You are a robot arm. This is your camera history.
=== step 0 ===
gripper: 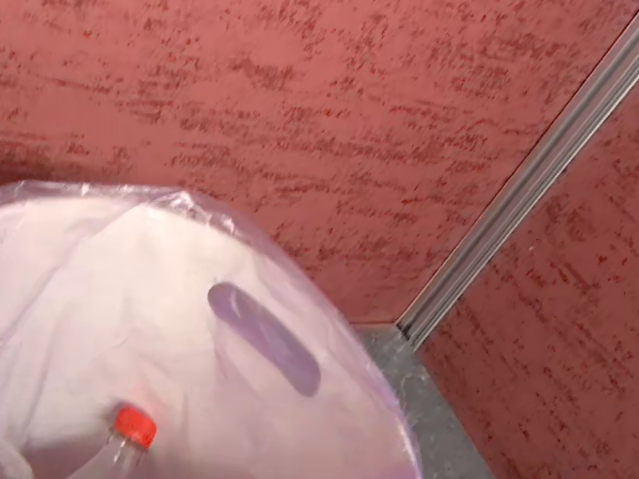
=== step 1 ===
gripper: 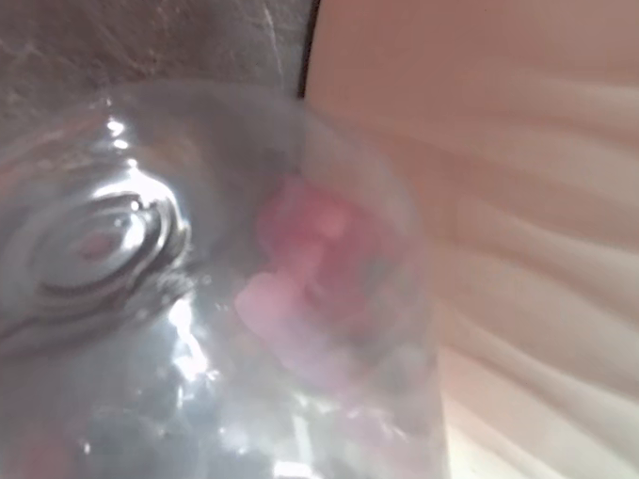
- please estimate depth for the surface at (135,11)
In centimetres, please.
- ~10.0 cm
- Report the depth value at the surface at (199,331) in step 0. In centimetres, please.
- ~41.6 cm
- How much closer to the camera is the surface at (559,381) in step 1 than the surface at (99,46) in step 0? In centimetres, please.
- 35.2 cm
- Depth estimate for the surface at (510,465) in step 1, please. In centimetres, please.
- ~12.2 cm
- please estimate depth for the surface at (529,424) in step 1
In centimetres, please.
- ~11.2 cm
